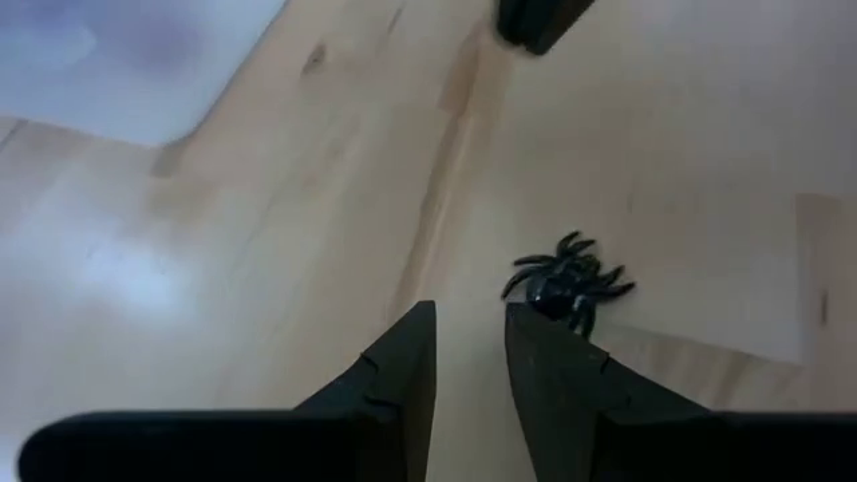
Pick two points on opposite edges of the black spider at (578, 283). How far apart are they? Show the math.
True span ~ 2.6 cm
Edge pixels: (523, 257), (613, 300)
Apparent span = sqrt((613 - 523)**2 + (300 - 257)**2) = 100 px
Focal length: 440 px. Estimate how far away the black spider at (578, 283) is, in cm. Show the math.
Distance = focal length * true span / apparent span = 440 * 2.6 / 100 = 11.4 cm
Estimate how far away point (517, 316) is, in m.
0.097
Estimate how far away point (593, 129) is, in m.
0.139
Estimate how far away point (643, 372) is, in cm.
10.5
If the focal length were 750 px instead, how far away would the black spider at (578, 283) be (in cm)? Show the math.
Distance = focal length * true span / apparent span = 750 * 2.6 / 100 = 19.5 cm
